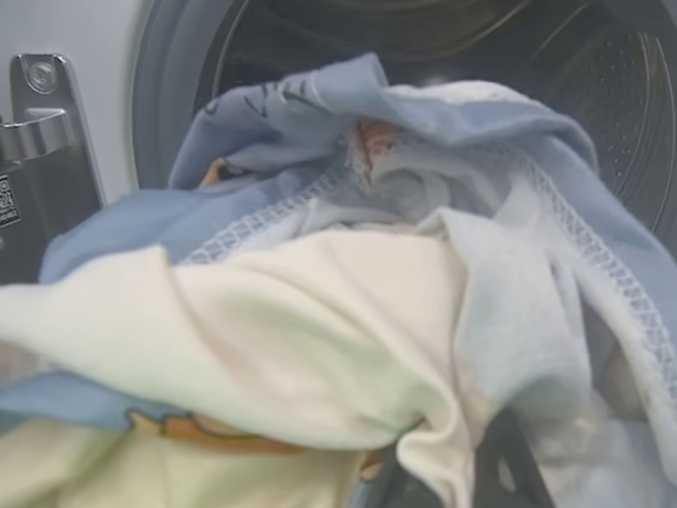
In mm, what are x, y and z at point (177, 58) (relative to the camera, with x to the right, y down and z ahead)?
(-73, -90, 309)

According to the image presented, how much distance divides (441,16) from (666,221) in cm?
18.3

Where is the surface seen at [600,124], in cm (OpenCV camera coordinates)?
(16.4, -8.3, 36.2)

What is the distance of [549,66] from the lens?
0.362m

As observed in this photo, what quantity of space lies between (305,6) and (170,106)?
98 millimetres

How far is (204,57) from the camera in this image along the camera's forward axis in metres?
0.308

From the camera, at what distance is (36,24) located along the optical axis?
1.023 ft

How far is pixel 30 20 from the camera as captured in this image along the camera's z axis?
1.021ft

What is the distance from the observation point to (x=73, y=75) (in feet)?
1.050

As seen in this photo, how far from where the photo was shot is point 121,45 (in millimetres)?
312

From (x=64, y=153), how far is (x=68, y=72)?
3.8 cm

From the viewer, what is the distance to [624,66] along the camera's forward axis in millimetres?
332

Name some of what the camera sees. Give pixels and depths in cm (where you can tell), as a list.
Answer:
- door hinge (33, 136): 30.7 cm
- clothes (330, 374)

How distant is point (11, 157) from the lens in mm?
296
